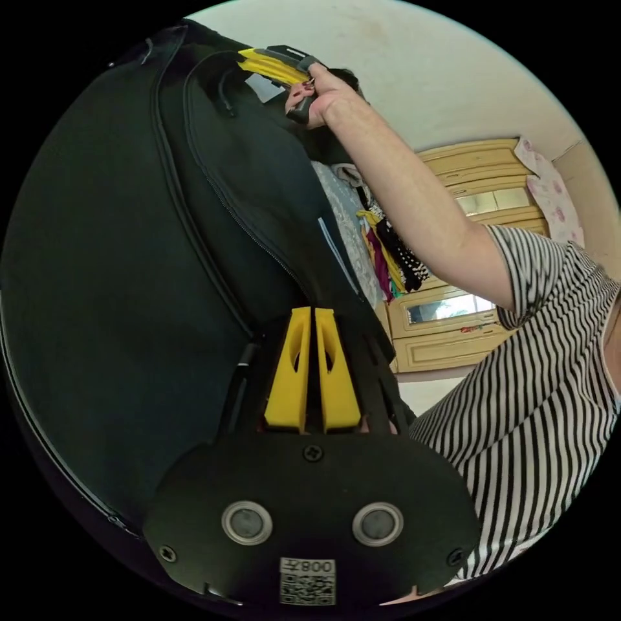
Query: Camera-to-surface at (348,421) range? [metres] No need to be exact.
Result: 0.06 meters
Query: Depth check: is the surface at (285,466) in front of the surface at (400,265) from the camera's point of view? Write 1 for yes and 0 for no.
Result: 1
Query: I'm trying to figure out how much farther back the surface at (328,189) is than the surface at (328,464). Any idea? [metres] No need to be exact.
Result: 0.49 meters
